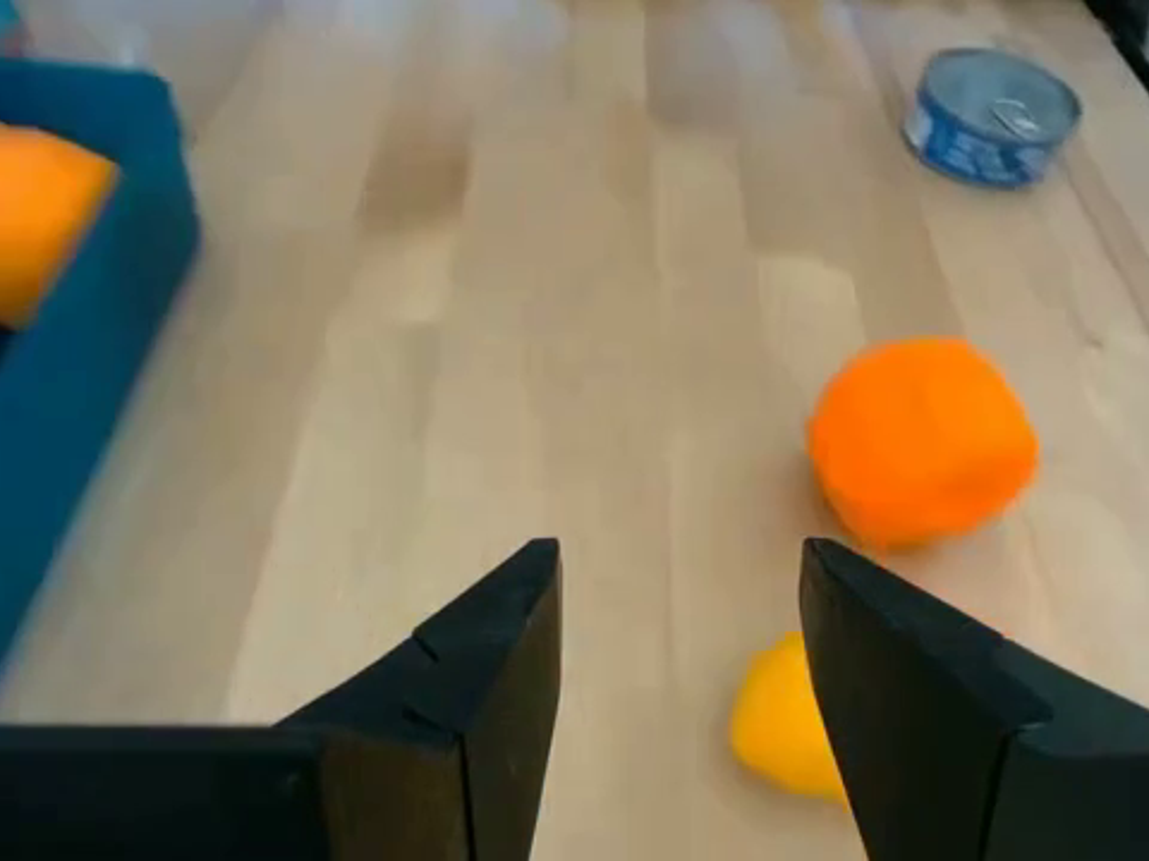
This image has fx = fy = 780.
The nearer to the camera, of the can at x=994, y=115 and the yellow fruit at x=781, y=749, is the yellow fruit.
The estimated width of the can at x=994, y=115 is 81 mm.
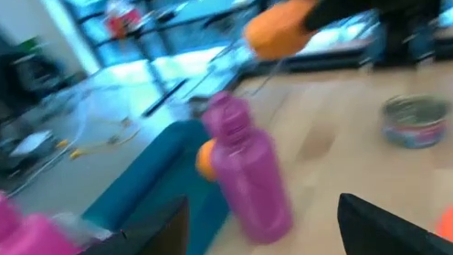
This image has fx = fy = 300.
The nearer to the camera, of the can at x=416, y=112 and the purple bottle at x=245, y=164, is the purple bottle.
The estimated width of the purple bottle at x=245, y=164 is 67 mm.
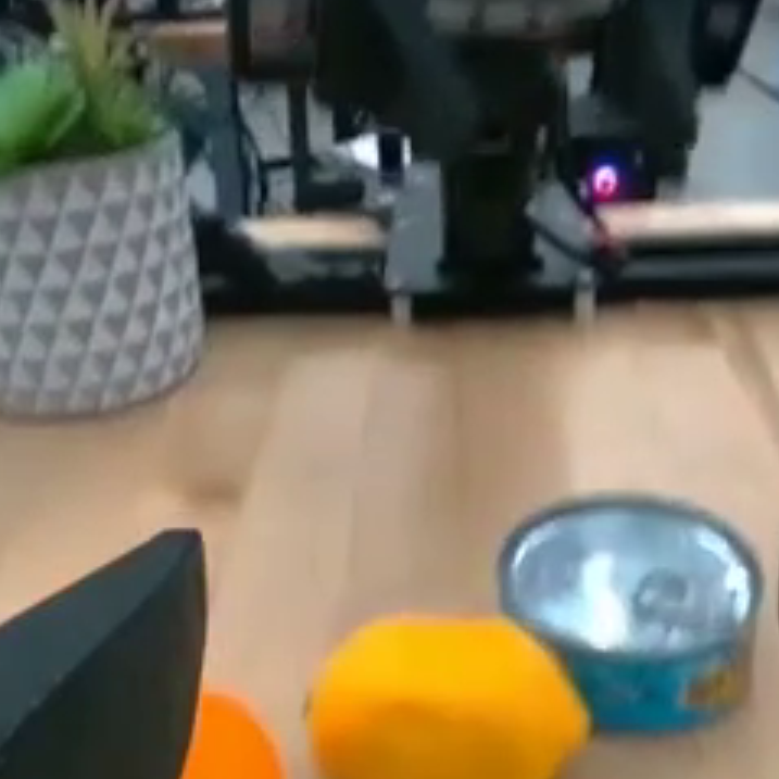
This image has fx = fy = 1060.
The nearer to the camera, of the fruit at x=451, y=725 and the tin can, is the fruit.
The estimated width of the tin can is 76 mm.
